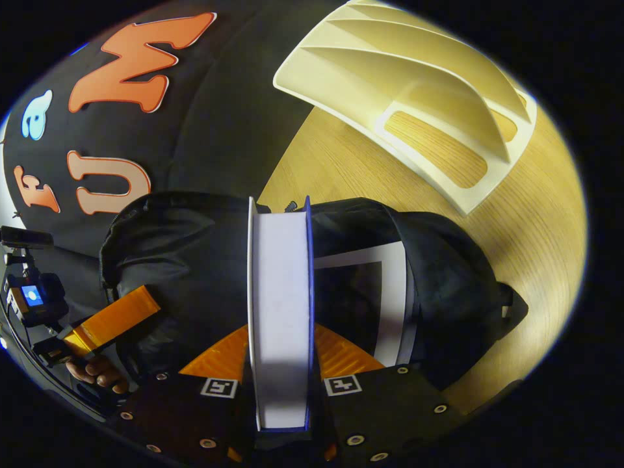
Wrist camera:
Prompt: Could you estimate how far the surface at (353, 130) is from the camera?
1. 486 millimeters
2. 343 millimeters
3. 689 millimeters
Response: 2. 343 millimeters

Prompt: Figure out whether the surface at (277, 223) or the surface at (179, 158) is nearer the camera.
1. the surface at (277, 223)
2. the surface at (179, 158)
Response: 1. the surface at (277, 223)

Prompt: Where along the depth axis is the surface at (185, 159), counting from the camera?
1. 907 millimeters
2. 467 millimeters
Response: 2. 467 millimeters

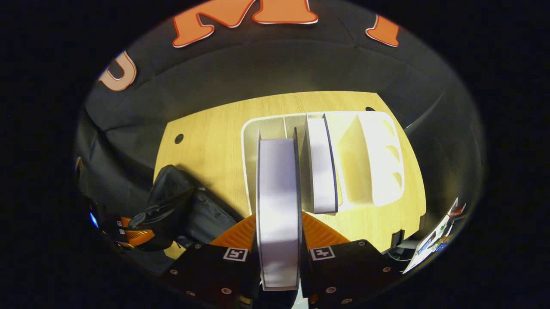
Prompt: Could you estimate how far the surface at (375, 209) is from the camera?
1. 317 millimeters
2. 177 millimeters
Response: 1. 317 millimeters

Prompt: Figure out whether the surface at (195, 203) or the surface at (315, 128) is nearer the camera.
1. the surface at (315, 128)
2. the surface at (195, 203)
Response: 1. the surface at (315, 128)

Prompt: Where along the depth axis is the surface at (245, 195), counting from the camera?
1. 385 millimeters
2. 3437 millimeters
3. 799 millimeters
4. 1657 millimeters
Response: 1. 385 millimeters

